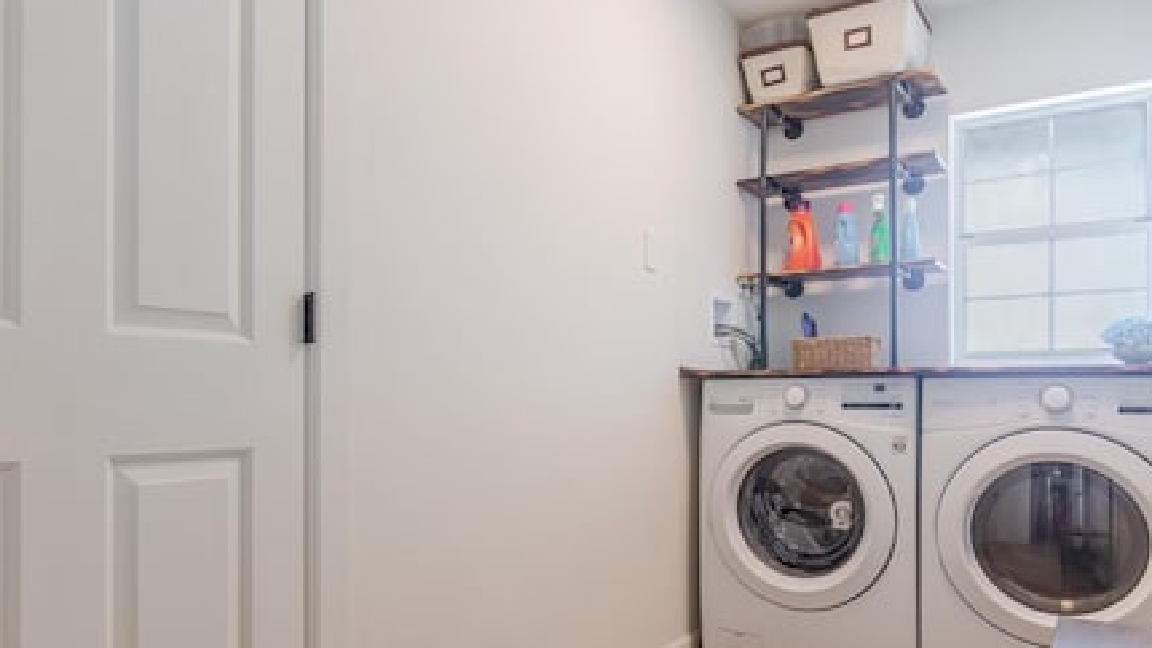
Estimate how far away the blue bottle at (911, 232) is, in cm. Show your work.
Edges: (906, 196), (911, 260)
Physical span ≈ 23.4 cm
Apparent span = √((911 − 906)² + (260 − 196)²) = 64 px
Focal length ≈ 800 px
Distance from the camera = focal length × physical span / apparent span = 800 × 23.4 / 64 = 292.5 cm
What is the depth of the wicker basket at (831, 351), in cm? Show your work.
Edges: (791, 355), (882, 352)
Physical span ≈ 31.7 cm
Apparent span = √((882 − 791)² + (355 − 352)²) = 91 px
Distance from the camera = focal length × physical span / apparent span = 800 × 31.7 / 91 = 278.7 cm
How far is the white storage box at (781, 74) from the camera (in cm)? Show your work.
Edges: (742, 81), (814, 68)
Physical span ≈ 27.6 cm
Apparent span = √((814 − 742)² + (81 − 68)²) = 73 px
Distance from the camera = focal length × physical span / apparent span = 800 × 27.6 / 73 = 302.5 cm
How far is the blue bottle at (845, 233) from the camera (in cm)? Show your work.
Edges: (844, 200), (847, 266)
Physical span ≈ 25.2 cm
Apparent span = √((847 − 844)² + (266 − 200)²) = 66 px
Distance from the camera = focal length × physical span / apparent span = 800 × 25.2 / 66 = 305.5 cm
